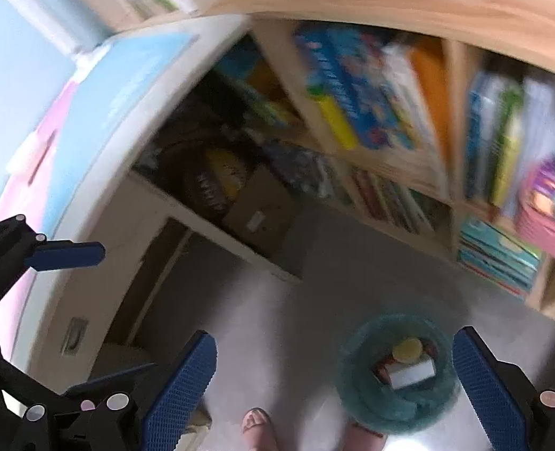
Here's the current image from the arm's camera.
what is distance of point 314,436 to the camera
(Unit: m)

0.791 m

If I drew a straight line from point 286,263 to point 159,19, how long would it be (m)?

0.791 m

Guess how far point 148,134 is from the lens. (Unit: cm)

33.1 cm

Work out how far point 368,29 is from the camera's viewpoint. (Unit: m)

0.402 m

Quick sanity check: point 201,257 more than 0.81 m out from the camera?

yes

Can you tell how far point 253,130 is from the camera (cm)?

85.4 cm

